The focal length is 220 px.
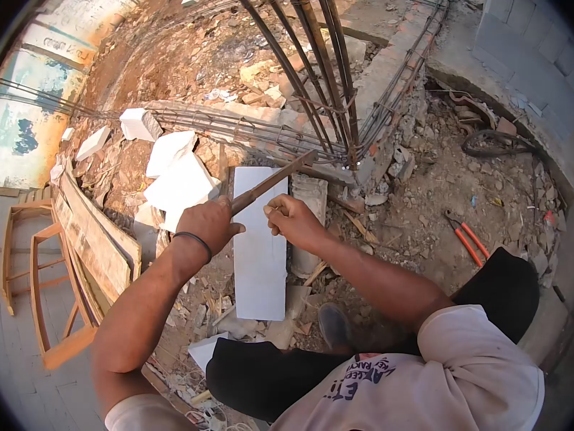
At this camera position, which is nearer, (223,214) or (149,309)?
(149,309)

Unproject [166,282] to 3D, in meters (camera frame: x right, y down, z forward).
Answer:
(-0.157, 0.086, 0.247)

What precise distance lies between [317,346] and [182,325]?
29.96 inches

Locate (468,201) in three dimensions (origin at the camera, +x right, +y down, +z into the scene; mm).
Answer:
(580, -49, 530)

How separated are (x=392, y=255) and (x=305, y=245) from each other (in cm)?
41.7

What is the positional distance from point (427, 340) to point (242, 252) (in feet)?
2.226

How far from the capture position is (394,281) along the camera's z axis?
1.003 ft

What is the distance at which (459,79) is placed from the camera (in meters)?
0.532

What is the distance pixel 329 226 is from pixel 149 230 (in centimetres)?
85.7

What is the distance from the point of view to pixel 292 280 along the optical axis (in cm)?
95.7

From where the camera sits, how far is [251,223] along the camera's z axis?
31.33 inches

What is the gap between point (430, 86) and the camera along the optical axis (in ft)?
2.282

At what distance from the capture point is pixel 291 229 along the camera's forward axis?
0.383 meters

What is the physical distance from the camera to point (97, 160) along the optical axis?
1.331 meters

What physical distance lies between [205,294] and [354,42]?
132.9 centimetres

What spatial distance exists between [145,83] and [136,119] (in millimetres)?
677

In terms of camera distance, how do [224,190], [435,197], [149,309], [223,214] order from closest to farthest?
1. [149,309]
2. [223,214]
3. [435,197]
4. [224,190]

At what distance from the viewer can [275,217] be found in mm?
398

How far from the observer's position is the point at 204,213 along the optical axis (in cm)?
33.2

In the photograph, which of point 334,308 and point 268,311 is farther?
point 268,311

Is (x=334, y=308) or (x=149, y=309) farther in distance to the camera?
(x=334, y=308)

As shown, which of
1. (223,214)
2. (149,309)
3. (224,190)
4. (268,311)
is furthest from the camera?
(224,190)

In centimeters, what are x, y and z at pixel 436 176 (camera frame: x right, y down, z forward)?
(50.2, -13.6, 61.4)
